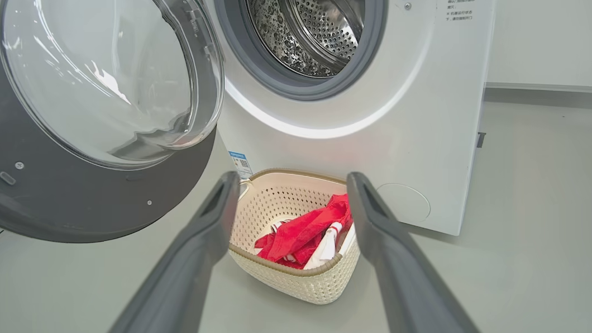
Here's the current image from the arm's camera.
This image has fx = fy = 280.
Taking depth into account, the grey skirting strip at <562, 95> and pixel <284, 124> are 86.2 centimetres apart.
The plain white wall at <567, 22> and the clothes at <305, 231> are 81.0 centimetres apart.
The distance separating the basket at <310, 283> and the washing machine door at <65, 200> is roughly 33.1 centimetres.
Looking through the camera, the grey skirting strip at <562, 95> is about 83.4 centimetres away.
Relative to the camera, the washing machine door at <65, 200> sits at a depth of 26.2 centimetres.
